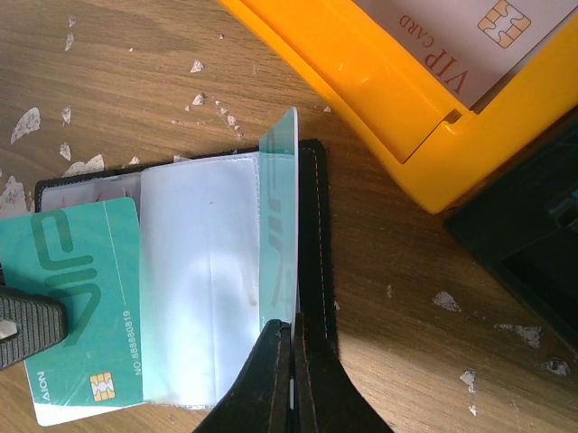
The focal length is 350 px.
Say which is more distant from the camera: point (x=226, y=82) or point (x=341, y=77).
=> Point (x=226, y=82)
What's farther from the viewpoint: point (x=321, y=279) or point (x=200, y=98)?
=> Point (x=200, y=98)
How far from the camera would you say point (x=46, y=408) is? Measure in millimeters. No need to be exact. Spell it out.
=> One hundred forty-two millimetres
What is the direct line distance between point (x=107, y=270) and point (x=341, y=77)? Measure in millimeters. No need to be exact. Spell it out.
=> One hundred fifteen millimetres
